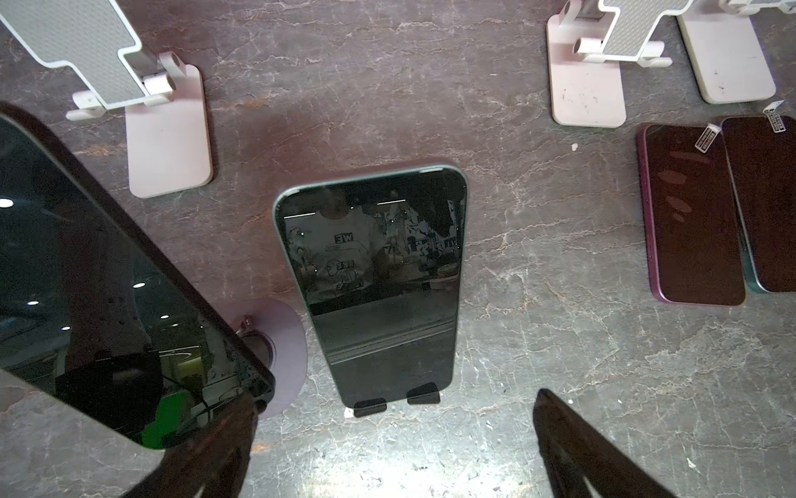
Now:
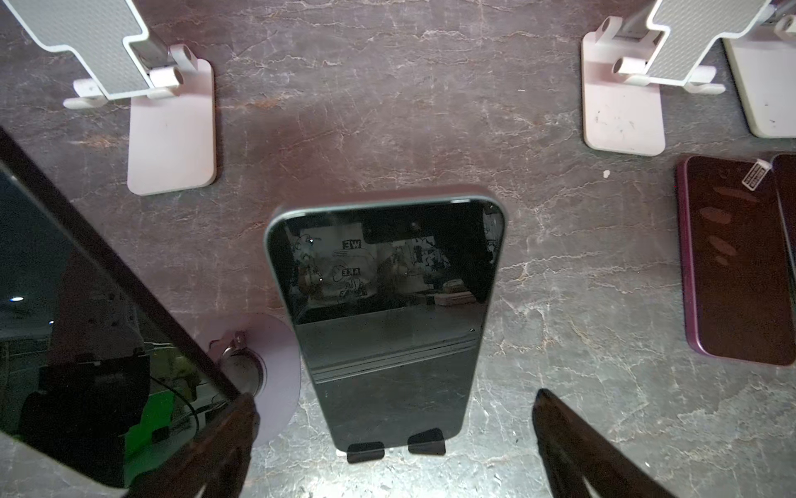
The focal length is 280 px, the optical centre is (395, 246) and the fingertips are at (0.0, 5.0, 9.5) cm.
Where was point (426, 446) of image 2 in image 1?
[423, 397]
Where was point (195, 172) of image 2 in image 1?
[192, 172]
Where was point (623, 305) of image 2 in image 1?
[594, 264]
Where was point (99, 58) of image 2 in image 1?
[96, 71]
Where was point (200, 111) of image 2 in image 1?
[192, 115]
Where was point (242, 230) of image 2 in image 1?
[242, 224]
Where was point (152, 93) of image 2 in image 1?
[148, 100]
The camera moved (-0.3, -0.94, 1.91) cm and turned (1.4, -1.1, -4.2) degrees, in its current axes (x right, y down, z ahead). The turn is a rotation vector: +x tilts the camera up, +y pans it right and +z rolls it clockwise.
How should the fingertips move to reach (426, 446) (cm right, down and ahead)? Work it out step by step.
Same point in image 1: (423, 397)
Lens distortion: small
Corrected for the turn = (423, 397) rotated by (-1.4, 1.1, 4.2) degrees = (417, 408)
Parallax in y = 408 - 446 = -38 px
Pixels from centre = 408 - 246 = 162 px
Depth = (focal length * move down - pixels from centre * move ahead) / parallax = (280 * (-0.94) - 162 * 1.91) / (-38) = (-263.2 - 309.42) / (-38) = -572.62 / (-38) = 15.1 cm
Right of the camera ≈ 1.7 cm
Down from the camera ≈ 10.1 cm
Offset = (right, down, depth) - fingertips = (1.7, 10.1, 15.1) - (0.0, 5.0, 9.5) = (1.7, 5.1, 5.6) cm
Would closing now pinch that exact spot? no
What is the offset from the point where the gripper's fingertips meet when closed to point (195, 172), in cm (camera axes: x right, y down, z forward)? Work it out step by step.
Same point in image 1: (192, 172)
Lens distortion: small
Corrected for the turn = (192, 172) rotated by (-1.4, 1.1, 4.2) degrees = (207, 166)
Parallax in x = 207 - 195 = 12 px
Pixels from centre = 207 - 395 = -188 px
Depth = (focal length * move right - pixels from centre * move ahead) / parallax = (280 * (-0.3) - (-188) * 1.91) / 12 = (-84 - (-359.08)) / 12 = 275.08 / 12 = 22.9 cm
Right of the camera ≈ -16.4 cm
Down from the camera ≈ -5.7 cm
Offset = (right, down, depth) - fingertips = (-16.4, -5.7, 22.9) - (0.0, 5.0, 9.5) = (-16.4, -10.7, 13.4) cm
Would closing now pinch that exact spot? no
